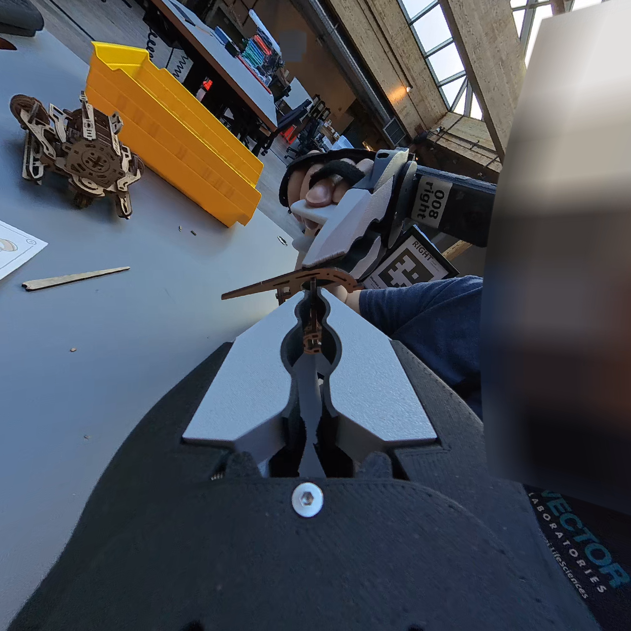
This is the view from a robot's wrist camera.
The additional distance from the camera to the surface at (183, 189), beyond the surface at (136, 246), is fifteen centimetres.
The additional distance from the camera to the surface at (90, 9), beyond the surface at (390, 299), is two hundred twenty-nine centimetres.
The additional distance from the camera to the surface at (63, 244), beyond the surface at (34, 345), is six centimetres.
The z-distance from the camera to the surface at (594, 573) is twenty-one centimetres.
